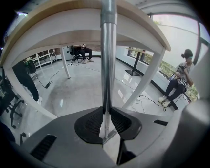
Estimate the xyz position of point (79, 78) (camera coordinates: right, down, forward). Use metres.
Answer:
(-0.554, -0.118, 0.976)

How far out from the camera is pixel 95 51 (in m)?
2.489

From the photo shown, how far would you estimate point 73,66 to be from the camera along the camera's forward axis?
1.444 m

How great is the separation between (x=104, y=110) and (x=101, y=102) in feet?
1.902

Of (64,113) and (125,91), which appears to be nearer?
(64,113)

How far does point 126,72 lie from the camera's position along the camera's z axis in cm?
146.3

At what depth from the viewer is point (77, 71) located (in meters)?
1.183

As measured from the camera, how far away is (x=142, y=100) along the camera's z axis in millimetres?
720

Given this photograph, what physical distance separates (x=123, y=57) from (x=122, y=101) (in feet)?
7.444

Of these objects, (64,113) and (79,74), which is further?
(79,74)

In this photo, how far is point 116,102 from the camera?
65.5 cm

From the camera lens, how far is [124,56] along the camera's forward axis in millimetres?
2139

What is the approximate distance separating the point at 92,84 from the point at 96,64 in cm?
110.2

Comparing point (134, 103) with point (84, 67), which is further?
point (84, 67)

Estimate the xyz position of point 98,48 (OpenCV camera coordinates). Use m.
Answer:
(-0.420, -2.035, 2.419)

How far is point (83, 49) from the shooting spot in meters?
1.452

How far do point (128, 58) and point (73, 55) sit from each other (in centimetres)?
222.6

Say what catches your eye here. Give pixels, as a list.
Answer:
- wooden desk [65, 12]
- broom handle [108, 65]
